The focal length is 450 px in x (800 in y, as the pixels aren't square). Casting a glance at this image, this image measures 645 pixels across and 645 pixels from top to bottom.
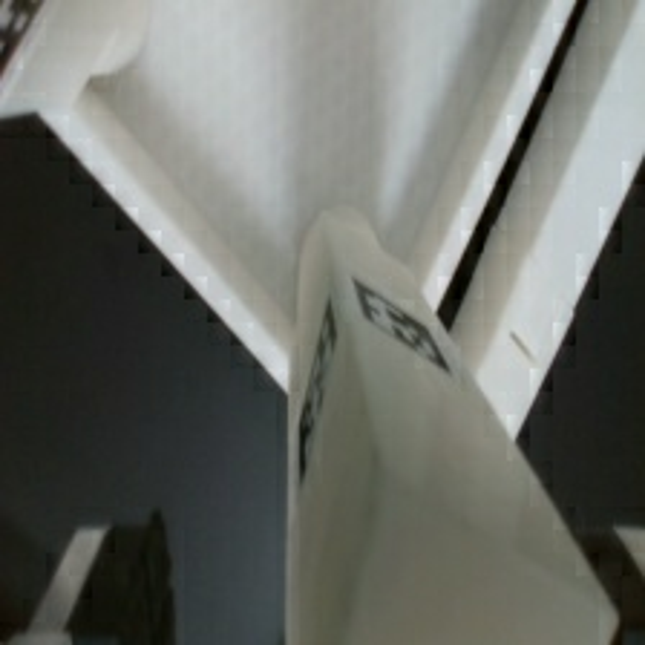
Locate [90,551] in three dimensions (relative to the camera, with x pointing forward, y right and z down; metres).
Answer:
(0.076, -0.039, 0.022)

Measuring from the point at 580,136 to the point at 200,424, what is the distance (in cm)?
15.0

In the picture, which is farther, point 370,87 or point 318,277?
point 370,87

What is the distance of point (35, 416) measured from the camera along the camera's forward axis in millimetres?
182

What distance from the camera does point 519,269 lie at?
0.15 m

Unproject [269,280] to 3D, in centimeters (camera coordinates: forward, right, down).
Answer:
(17.5, -2.2, -0.8)

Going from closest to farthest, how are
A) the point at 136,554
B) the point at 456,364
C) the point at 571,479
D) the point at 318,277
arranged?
1. the point at 136,554
2. the point at 456,364
3. the point at 318,277
4. the point at 571,479

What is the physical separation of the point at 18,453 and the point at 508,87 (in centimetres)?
20.1

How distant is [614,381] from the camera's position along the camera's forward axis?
0.19 metres

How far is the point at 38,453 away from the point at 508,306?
0.603 ft

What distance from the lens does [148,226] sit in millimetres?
145

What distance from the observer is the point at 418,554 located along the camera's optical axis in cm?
4.8

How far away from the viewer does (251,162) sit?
0.554ft

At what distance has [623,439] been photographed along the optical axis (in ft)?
0.64

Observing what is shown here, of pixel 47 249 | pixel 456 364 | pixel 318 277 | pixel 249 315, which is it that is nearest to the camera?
pixel 456 364

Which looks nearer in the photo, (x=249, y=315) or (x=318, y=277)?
(x=318, y=277)

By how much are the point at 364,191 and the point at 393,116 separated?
19mm

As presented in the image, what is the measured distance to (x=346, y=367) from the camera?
7.2cm

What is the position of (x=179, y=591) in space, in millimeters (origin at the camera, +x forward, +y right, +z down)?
(199, -64, 67)

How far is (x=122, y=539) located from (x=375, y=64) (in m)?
0.12

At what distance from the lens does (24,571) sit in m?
0.19

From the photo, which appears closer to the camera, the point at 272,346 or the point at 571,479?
the point at 272,346

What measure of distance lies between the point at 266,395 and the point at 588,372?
0.13 m
